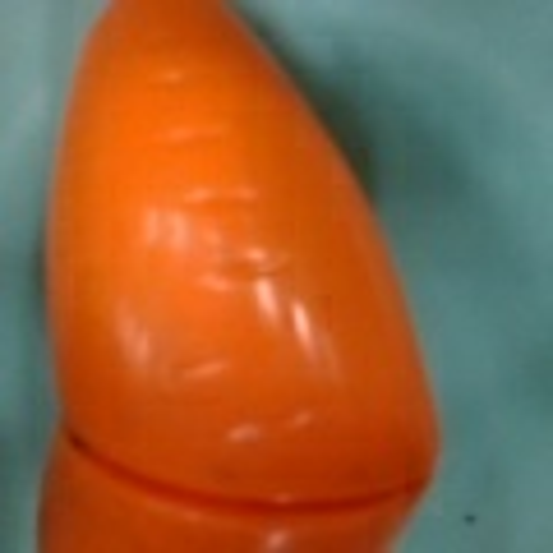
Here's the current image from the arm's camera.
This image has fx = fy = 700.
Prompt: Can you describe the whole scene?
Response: A shiny orange object that looks like a toy carrot fills much of the view, with its narrow end toward the top and a dark seam across its lower part. Behind it is a plain, blurry blue-green surface with a soft shadow to the right and a small dark speck near the bottom right.

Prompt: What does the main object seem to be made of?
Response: It seems to be made of smooth, shiny plastic.

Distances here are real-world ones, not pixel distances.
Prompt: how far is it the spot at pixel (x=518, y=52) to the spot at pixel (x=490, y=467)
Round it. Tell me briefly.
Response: Roughly 2 in.

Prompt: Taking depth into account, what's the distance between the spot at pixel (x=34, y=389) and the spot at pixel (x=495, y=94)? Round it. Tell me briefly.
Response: Somewhere around 3 in.

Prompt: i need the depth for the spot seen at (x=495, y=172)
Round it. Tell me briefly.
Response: About 3 in.

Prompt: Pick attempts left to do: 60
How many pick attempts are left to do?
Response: 60 pick attempts

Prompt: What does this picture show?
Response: It shows a close-up of a glossy orange object shaped like a carrot, with a seam running across it, on a teal surface.

